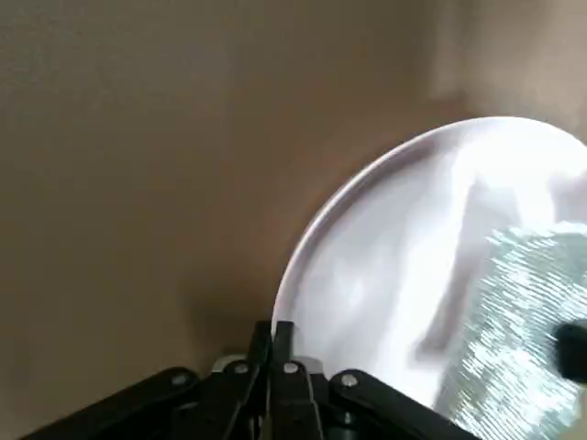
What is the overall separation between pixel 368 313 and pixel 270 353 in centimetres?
6.9

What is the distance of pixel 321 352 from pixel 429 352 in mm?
66

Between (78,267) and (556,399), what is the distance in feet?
0.930

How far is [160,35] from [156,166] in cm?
4.5

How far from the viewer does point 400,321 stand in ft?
0.609

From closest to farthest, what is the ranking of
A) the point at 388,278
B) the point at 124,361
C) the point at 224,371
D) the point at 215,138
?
the point at 224,371, the point at 215,138, the point at 124,361, the point at 388,278

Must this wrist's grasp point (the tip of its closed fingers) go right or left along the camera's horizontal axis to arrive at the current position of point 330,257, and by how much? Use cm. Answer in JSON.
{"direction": "right", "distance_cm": 2.5}

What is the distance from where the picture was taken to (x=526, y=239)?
0.194 meters

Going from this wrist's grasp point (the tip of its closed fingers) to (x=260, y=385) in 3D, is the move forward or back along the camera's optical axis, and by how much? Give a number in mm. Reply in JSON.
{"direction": "back", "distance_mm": 42}

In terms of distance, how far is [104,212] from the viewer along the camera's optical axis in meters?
0.133

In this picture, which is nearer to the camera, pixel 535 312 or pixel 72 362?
pixel 72 362

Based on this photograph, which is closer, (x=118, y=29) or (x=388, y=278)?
(x=118, y=29)

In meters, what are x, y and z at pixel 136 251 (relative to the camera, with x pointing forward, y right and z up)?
(0.141, -0.063, -0.011)

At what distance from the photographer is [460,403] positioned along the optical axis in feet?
0.671

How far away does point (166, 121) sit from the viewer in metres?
0.128

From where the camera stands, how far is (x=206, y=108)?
0.130 meters

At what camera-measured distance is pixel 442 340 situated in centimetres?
19.6

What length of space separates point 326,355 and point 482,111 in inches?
5.37

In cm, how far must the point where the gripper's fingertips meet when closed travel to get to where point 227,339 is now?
2.5

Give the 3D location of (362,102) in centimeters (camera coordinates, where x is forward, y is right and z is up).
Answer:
(14.5, 2.8, 5.0)

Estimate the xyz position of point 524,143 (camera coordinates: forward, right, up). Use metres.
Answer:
(0.168, 0.109, 0.039)

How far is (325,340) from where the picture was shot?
0.172m

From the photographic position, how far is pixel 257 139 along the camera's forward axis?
139 mm

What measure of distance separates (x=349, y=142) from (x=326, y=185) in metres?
0.020

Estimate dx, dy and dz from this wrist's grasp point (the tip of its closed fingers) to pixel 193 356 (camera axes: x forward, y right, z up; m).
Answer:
(0.008, -0.039, -0.010)

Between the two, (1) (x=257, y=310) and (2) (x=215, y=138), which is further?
(1) (x=257, y=310)

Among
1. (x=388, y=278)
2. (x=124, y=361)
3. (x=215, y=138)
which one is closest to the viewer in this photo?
(x=215, y=138)
